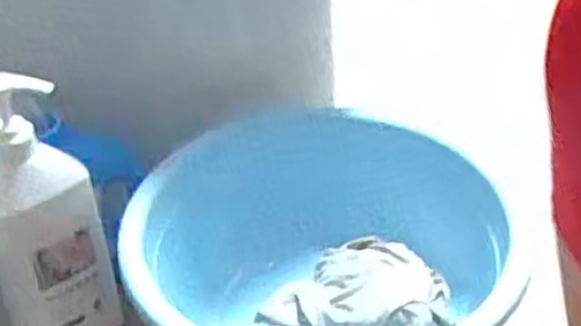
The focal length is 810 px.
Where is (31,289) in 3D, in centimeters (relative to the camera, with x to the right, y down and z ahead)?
(-23.5, 11.5, 73.9)

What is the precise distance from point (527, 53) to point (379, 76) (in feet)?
1.045

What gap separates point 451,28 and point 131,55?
512mm

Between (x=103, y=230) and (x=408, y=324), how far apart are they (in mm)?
293

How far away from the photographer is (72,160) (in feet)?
2.403

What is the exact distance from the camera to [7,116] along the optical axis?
2.184 feet

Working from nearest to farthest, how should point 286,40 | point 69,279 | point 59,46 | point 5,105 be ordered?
point 5,105
point 69,279
point 59,46
point 286,40

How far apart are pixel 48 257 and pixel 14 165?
0.093m

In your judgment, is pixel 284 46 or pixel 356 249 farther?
pixel 284 46

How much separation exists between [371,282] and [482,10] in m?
0.727

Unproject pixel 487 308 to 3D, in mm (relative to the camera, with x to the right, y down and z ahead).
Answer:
(154, 113, 626)

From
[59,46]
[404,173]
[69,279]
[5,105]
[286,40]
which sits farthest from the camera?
[286,40]

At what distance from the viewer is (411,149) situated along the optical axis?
33.39 inches

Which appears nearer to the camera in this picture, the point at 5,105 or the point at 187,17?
the point at 5,105

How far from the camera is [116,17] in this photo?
95.9 centimetres

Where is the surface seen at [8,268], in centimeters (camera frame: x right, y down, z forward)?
(-24.9, 9.3, 71.9)

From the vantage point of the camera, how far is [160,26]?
3.298ft

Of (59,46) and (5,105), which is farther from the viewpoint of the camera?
(59,46)

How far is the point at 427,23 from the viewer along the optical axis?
123.1 cm

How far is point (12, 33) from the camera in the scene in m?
0.936

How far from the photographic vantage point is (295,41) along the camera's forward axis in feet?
3.680

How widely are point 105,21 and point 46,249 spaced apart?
0.350 metres

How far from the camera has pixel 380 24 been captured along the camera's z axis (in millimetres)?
1173
